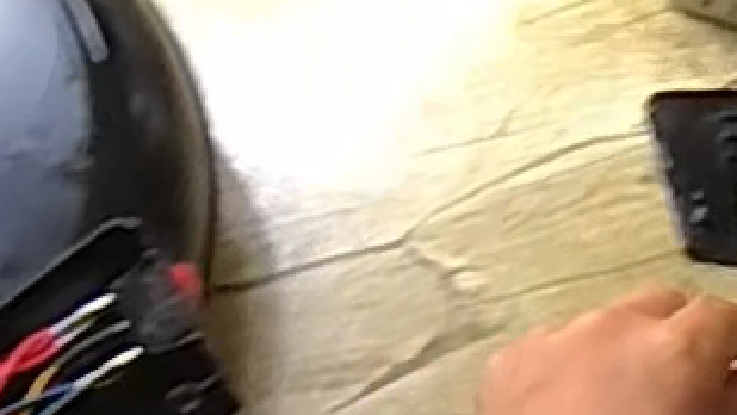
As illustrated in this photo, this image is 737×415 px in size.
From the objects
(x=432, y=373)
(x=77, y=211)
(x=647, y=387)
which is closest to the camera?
(x=647, y=387)

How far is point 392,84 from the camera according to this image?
0.603 metres

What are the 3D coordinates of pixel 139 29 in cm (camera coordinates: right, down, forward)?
(-8.8, -6.9, 54.6)

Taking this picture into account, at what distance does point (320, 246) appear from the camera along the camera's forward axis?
0.571 m

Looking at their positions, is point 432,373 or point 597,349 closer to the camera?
point 597,349

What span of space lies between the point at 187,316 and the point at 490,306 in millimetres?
146

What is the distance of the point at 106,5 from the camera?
54.4cm

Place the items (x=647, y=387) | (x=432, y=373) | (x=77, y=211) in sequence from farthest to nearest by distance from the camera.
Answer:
(x=432, y=373)
(x=77, y=211)
(x=647, y=387)

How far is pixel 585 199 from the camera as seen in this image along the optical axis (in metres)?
0.571

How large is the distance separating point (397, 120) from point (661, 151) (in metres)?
0.114

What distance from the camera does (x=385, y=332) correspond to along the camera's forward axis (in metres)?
0.553

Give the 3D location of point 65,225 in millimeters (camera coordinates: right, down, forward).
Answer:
(-103, 6, 480)

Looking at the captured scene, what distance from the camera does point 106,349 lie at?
1.485 feet

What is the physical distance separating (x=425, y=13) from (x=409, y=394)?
0.178 meters

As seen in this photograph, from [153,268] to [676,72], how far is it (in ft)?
0.847

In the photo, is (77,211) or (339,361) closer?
(77,211)

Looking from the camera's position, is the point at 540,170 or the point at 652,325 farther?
the point at 540,170

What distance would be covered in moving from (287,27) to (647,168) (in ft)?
0.564

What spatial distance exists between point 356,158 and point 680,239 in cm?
14.1

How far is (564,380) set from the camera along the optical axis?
43.7 centimetres

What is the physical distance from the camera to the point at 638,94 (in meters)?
0.589

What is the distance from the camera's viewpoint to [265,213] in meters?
0.579

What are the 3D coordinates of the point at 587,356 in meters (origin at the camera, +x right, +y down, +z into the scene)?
(0.070, 0.047, 0.433)
